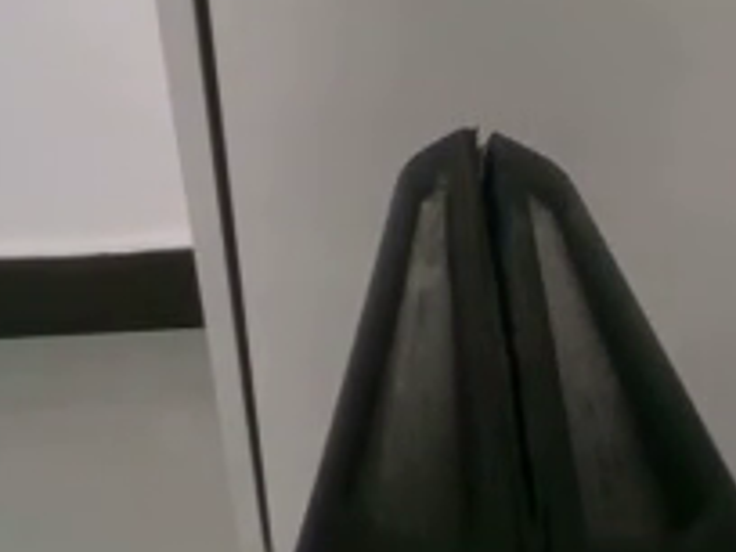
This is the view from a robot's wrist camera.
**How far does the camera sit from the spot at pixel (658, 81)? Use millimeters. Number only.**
291

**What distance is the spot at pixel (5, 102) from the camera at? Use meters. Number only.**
0.604

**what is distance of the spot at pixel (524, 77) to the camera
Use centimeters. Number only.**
28.5

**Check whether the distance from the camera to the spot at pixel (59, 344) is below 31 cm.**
No.

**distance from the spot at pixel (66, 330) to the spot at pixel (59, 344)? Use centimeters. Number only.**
1.1

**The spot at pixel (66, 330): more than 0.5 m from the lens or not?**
Yes.

